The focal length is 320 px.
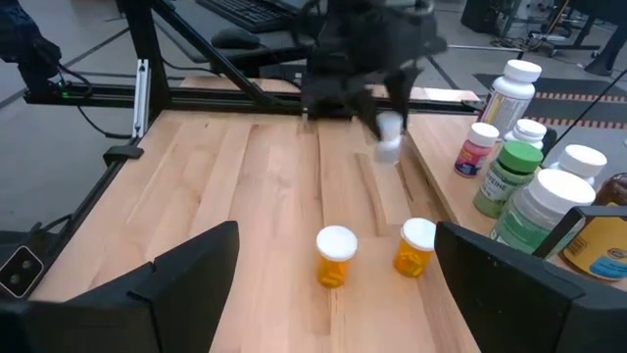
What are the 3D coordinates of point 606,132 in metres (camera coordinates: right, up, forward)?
(2.330, 0.362, 2.491)

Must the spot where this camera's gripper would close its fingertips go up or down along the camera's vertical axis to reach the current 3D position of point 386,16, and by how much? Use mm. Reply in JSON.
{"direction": "up", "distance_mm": 181}

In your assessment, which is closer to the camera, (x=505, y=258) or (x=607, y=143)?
(x=505, y=258)

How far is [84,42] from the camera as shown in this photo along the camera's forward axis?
309.4 cm

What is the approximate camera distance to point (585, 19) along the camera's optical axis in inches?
143.74

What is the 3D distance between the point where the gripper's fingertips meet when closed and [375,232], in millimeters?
361

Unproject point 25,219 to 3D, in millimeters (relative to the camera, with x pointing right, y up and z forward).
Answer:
(-1307, -184, 1449)

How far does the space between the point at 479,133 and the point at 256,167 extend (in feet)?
1.160

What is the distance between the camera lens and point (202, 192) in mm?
495

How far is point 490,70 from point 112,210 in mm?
3806

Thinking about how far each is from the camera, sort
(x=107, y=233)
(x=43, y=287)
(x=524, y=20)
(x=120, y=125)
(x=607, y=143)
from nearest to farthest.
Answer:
(x=43, y=287) < (x=107, y=233) < (x=120, y=125) < (x=607, y=143) < (x=524, y=20)

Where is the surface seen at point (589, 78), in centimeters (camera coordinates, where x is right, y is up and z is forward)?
(290.0, 104.1, 329.6)

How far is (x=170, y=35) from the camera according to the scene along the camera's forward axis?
0.705 metres

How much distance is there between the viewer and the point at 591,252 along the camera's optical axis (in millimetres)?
348

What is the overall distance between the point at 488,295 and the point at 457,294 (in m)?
0.015

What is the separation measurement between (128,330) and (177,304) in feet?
0.050

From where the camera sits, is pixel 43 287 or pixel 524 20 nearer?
pixel 43 287

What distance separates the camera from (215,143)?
597 mm

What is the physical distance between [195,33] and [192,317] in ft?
2.071

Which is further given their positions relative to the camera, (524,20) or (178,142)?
(524,20)

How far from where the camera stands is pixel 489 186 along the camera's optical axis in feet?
1.375

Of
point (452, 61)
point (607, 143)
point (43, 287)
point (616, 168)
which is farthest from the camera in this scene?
point (452, 61)

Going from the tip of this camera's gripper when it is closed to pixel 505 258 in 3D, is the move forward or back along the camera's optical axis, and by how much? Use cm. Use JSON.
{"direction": "back", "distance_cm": 3.3}

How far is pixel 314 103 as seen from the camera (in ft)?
2.225

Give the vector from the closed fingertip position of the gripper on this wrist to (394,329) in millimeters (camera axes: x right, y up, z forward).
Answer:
(81, -148, 241)

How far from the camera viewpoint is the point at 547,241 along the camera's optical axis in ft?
0.910

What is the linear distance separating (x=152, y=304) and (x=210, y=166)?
511 millimetres
